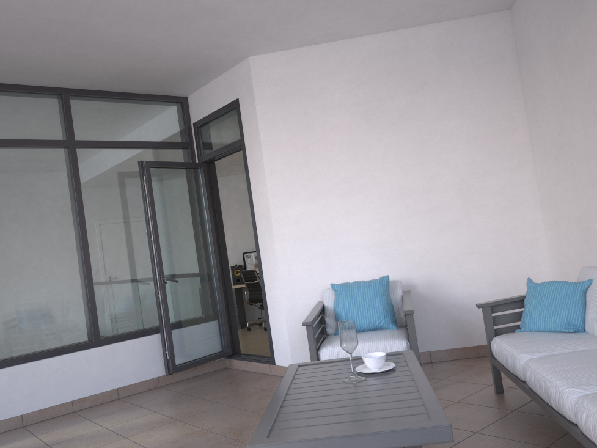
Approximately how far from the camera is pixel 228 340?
5530 millimetres

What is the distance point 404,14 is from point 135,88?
264 centimetres

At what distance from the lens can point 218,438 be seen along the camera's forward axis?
3.46m

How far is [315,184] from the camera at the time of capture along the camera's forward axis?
479cm

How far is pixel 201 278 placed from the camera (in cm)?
544

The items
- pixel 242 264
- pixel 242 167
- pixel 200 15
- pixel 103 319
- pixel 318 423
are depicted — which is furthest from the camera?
pixel 242 264

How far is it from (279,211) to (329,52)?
1.48 m

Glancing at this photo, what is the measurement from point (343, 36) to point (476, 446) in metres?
3.43

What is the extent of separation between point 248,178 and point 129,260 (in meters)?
1.41

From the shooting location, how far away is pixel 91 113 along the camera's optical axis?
5.16m

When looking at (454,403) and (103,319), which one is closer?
(454,403)

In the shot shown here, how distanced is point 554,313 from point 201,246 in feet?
11.1

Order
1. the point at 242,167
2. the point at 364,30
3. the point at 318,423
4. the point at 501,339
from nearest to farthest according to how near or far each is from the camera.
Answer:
the point at 318,423
the point at 501,339
the point at 364,30
the point at 242,167

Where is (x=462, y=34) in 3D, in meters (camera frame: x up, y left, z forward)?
(1.64, -1.42, 4.70)

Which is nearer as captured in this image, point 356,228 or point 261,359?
point 356,228

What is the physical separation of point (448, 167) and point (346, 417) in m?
3.09

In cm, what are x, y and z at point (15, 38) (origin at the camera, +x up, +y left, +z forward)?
(133, 203, 388)

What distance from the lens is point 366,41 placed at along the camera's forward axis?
478 cm

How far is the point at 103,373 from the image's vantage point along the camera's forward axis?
4.87 m

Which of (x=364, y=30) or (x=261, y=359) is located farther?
(x=261, y=359)

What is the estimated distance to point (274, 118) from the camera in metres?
4.85

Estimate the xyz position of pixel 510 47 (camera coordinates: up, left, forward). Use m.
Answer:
(1.51, -1.81, 4.65)

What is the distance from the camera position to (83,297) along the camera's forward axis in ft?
16.1
